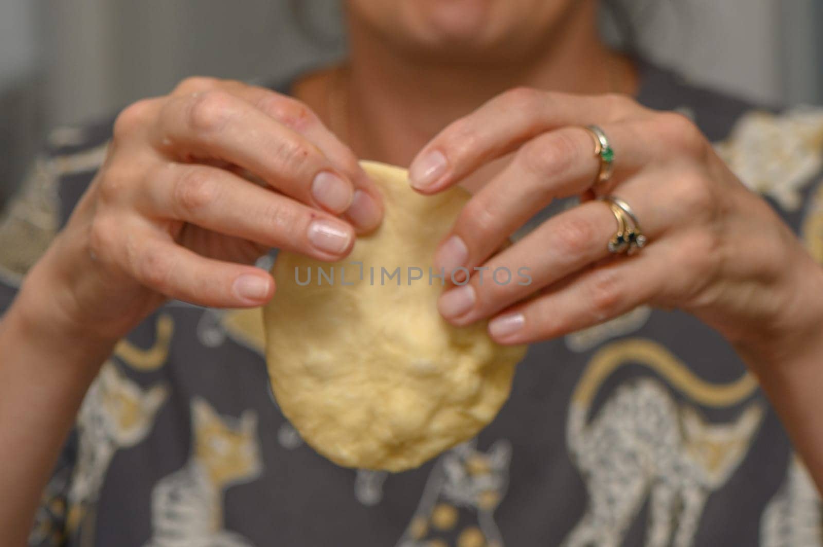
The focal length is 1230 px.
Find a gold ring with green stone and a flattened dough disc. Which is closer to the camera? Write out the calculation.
Gold ring with green stone: pixel (603, 153), depth: about 42.2 cm
Flattened dough disc: pixel (382, 345), depth: about 46.5 cm
Comparison: 42.2 < 46.5
Closer: gold ring with green stone
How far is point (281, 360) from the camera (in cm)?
47.4
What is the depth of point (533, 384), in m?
0.621
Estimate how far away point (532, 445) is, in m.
0.614
